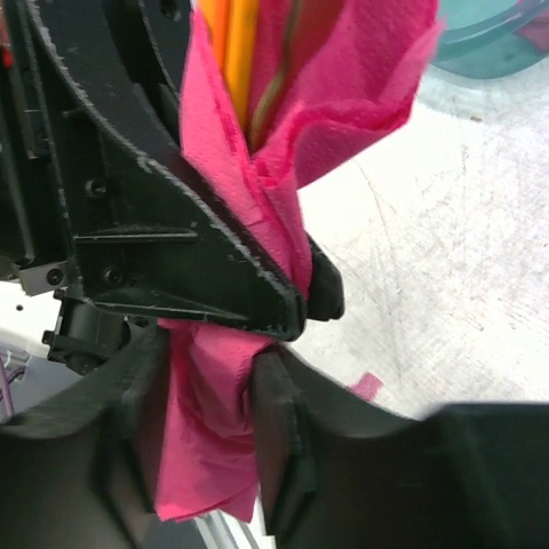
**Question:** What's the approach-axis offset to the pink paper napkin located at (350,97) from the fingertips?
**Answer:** about 1.2 cm

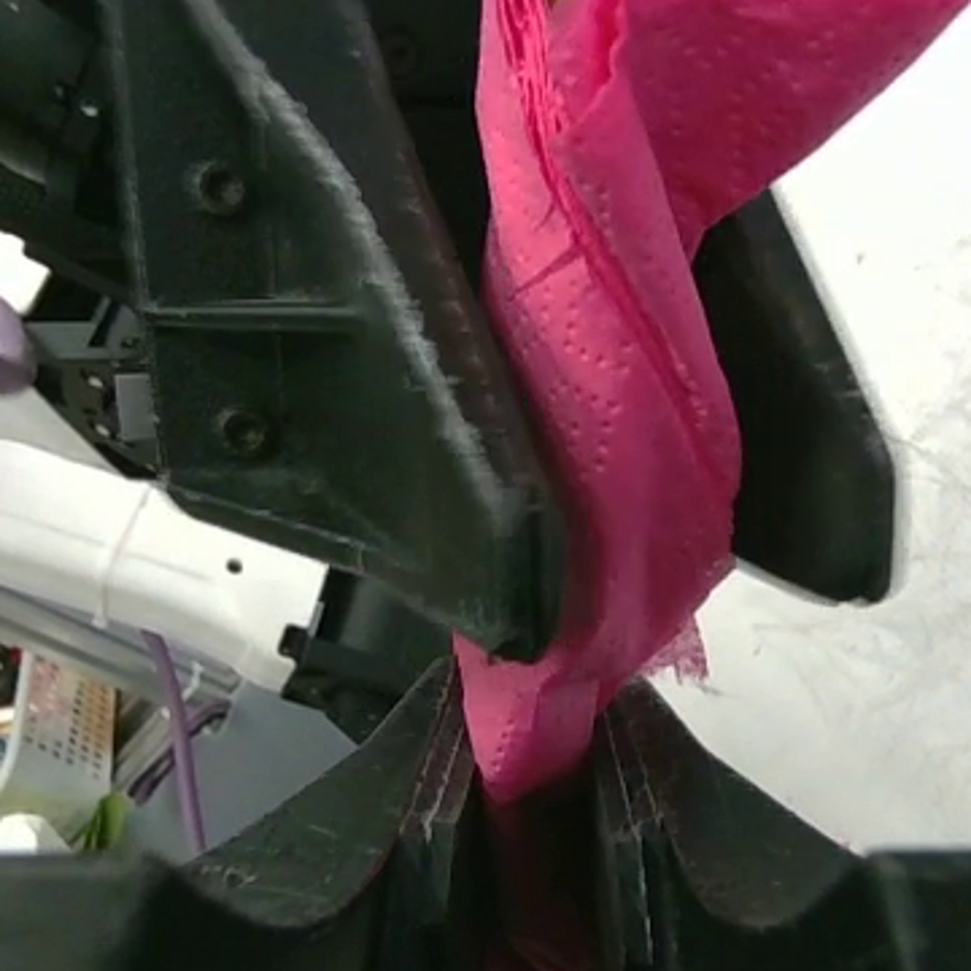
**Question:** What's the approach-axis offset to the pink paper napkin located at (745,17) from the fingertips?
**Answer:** about 0.5 cm

